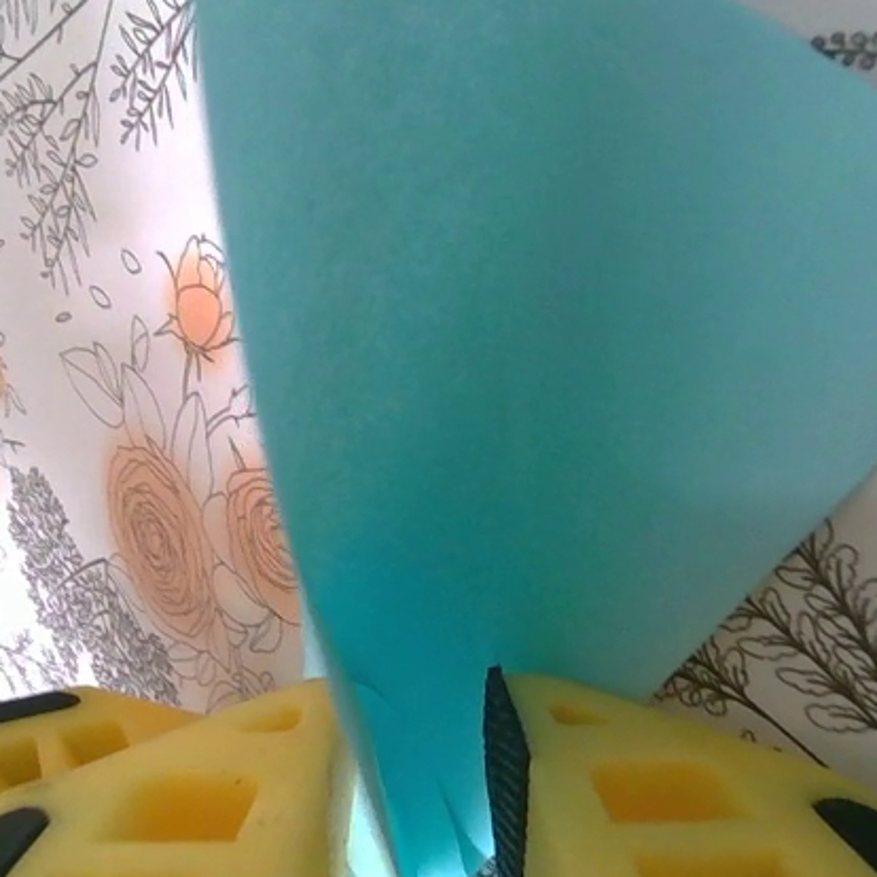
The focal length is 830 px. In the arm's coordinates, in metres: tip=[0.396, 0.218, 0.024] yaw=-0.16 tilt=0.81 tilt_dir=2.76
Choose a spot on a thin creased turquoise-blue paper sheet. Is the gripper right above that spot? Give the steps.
Thin creased turquoise-blue paper sheet: at (537, 312)
Spot straight below the gripper: (471, 680)
Offset right in the image ≈ 0.008 m
Offset up in the image ≈ 0.045 m
Image right, in the arm's axes = (cos(yaw), sin(yaw)) = (cos(-0.16), sin(-0.16)) = (0.987, -0.159)
Image up, in the arm's axes = (-sin(yaw), cos(yaw)) = (0.159, 0.987)
Move = offset right · image right + offset up · image up = 0.008 · (0.987, -0.159) + 0.045 · (0.159, 0.987) = (0.015, 0.043) m
Goal = tip + move = (0.396, 0.218) + (0.015, 0.043) = (0.411, 0.261) m
Distance to move = √(0.015² + 0.043²) = 0.046 m
Lined up (within 0.02 m)? 0.046 ≥ 0.02, so no
